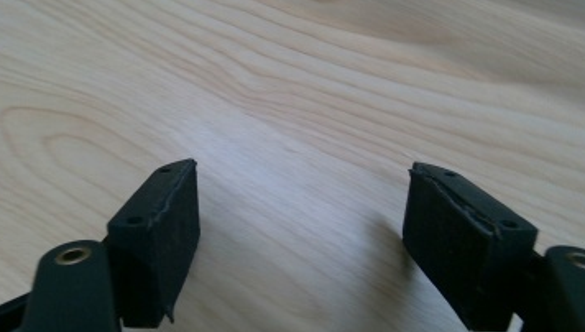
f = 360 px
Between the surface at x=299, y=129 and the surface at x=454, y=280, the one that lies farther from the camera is the surface at x=299, y=129.
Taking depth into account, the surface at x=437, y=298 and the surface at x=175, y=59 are 12.3 centimeters apart.
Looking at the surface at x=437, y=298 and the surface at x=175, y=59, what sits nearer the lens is the surface at x=437, y=298.
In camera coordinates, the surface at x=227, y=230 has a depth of 10.6 centimeters.
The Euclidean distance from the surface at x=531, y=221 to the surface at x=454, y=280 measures 6.1 centimeters.
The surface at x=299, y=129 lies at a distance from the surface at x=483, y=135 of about 6.7 centimeters.
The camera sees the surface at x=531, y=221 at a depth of 11.7 centimeters.
